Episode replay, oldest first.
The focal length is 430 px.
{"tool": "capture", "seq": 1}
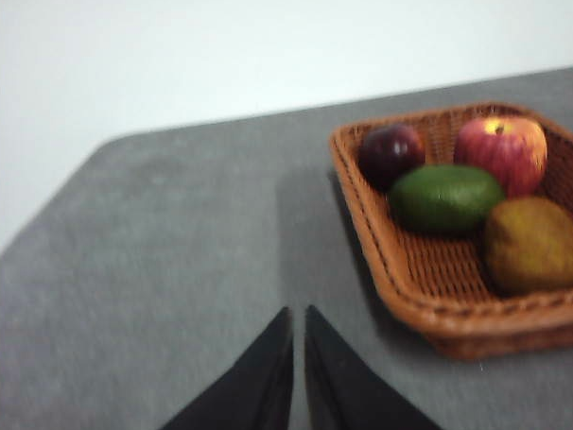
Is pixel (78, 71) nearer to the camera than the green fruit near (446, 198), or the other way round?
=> green fruit near (446, 198)
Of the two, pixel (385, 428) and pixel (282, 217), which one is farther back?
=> pixel (282, 217)
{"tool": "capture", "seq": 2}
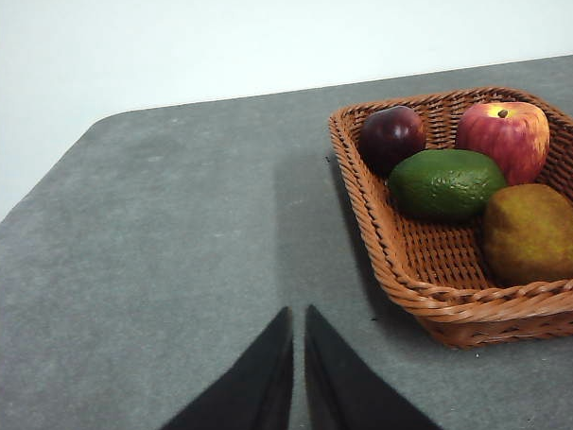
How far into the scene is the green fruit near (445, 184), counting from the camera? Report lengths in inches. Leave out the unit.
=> 12.1
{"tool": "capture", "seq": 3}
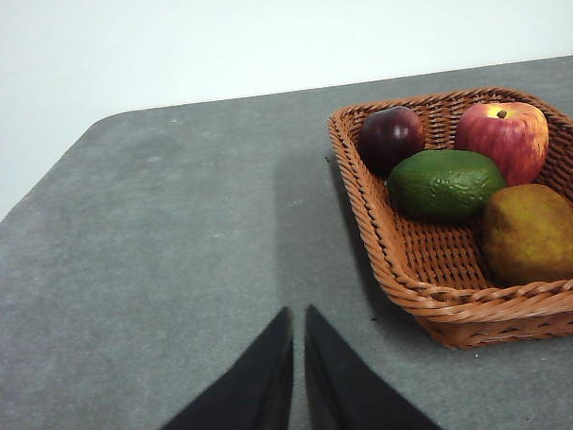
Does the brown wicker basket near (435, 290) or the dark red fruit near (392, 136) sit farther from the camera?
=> dark red fruit
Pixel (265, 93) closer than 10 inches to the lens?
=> No.
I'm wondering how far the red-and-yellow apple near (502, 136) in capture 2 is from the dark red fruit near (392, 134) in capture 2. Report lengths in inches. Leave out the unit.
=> 3.5
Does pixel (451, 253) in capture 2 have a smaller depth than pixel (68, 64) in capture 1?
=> Yes.
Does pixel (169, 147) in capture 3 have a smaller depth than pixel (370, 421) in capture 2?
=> No.
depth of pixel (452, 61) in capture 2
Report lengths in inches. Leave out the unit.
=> 27.3
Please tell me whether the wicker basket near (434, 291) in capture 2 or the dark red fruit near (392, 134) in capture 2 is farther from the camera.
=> dark red fruit
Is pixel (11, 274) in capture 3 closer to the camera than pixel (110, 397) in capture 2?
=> No.
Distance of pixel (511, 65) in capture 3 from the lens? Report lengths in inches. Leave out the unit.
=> 27.2
